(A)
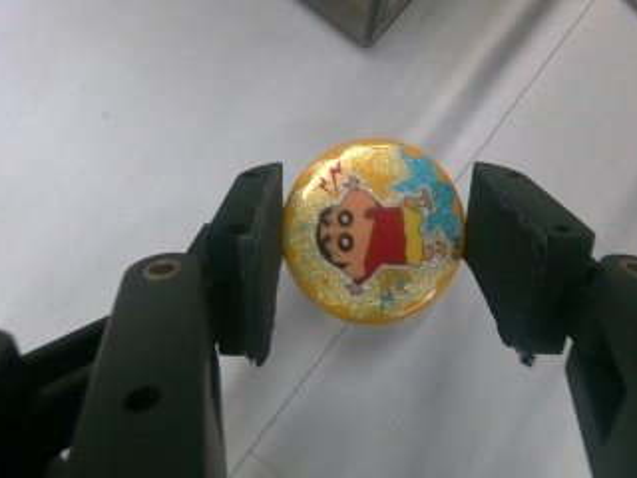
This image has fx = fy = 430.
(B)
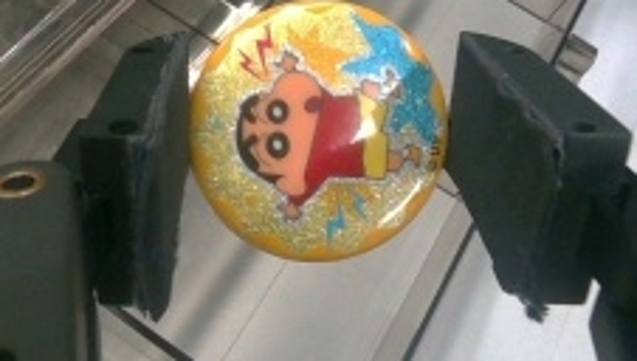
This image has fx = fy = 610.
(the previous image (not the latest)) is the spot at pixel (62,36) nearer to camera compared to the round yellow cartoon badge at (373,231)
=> no
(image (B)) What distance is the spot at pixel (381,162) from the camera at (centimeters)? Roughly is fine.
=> 10 centimeters
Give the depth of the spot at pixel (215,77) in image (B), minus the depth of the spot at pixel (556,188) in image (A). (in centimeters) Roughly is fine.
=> -3 centimeters
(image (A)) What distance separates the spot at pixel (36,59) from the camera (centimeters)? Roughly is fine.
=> 14 centimeters
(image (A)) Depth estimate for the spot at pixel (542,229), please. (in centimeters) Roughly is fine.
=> 7 centimeters
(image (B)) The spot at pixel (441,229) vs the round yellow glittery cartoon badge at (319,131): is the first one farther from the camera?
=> yes
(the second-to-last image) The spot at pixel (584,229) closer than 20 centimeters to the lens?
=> yes
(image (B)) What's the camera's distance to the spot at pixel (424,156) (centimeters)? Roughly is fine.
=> 10 centimeters
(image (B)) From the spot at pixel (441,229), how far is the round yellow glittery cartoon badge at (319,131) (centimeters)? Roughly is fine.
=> 14 centimeters
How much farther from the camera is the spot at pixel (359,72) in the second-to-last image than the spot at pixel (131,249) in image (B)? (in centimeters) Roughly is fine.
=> 6 centimeters
